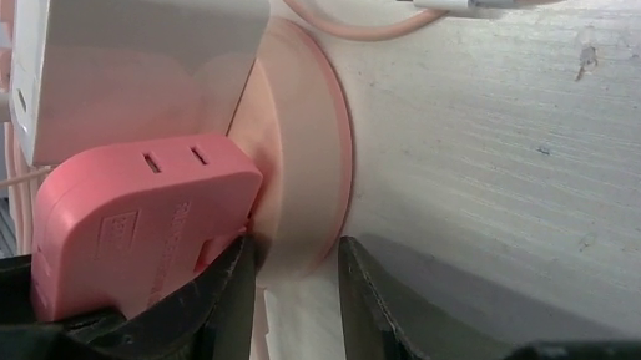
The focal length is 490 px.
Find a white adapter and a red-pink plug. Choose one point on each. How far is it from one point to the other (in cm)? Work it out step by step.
White adapter: at (136, 37), depth ~ 11.3 cm
Red-pink plug: at (134, 216), depth ~ 11.2 cm
Gap across the image ~ 4.1 cm
Depth gap = 11.3 - 11.2 = 0.1 cm
Distance = sqrt(gap across the image**2 + depth gap**2) = sqrt(4.1**2 + 0.1**2) = 4.1 cm
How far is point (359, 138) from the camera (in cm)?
15.2
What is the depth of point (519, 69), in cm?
11.2
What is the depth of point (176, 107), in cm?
13.3
